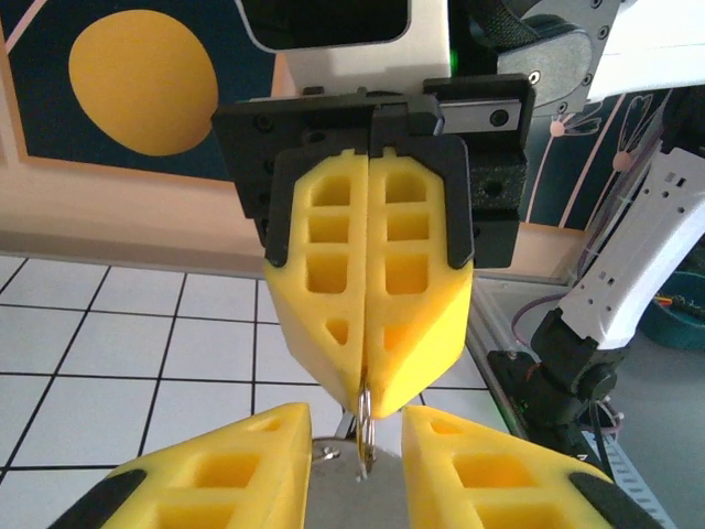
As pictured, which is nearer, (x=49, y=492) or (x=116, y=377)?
(x=49, y=492)

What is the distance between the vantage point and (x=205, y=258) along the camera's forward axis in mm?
708

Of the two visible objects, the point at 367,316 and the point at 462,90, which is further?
the point at 462,90

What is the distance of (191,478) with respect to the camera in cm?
6.7

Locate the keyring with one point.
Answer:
[366,432]

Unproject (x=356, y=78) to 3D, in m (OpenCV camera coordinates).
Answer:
(0.002, -0.062, 0.144)

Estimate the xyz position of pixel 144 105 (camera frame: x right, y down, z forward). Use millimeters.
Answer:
(-270, -212, 568)

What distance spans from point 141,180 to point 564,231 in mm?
720

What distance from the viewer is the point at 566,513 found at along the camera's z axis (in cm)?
5.6

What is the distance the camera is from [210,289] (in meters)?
0.606

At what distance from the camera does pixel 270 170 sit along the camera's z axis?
14.8 centimetres

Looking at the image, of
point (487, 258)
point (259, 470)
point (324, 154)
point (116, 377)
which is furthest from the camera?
point (116, 377)

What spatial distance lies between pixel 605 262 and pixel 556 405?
17.6cm

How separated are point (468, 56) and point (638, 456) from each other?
1.811 feet

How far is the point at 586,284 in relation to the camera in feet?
1.476

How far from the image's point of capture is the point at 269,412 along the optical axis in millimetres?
85

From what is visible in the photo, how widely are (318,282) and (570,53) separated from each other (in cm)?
17.2

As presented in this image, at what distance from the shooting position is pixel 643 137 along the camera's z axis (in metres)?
0.714
